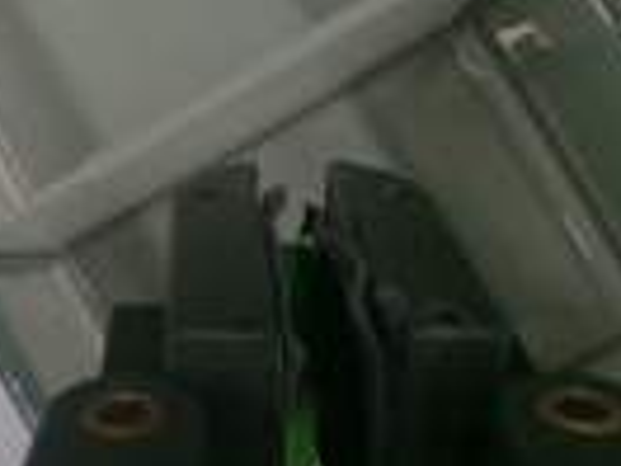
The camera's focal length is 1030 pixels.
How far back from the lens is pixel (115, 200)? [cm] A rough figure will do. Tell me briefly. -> Relative to the camera, pixel (115, 200) sits at a depth of 11 cm.
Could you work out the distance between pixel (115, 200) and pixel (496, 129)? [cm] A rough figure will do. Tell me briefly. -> Pixel (115, 200) and pixel (496, 129) sit about 5 cm from each other.
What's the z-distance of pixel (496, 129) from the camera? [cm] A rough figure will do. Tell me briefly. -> Along the camera's viewing axis, pixel (496, 129) is 14 cm out.
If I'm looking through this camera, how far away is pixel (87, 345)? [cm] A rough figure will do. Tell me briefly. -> The distance between the lens and pixel (87, 345) is 13 cm.
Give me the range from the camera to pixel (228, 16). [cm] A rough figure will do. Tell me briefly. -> From the viewpoint of this photo, pixel (228, 16) is 13 cm away.
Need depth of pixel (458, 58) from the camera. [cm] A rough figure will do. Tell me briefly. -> Pixel (458, 58) appears at a camera distance of 14 cm.
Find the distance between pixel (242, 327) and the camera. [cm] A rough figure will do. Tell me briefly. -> Pixel (242, 327) lies at roughly 7 cm from the camera.
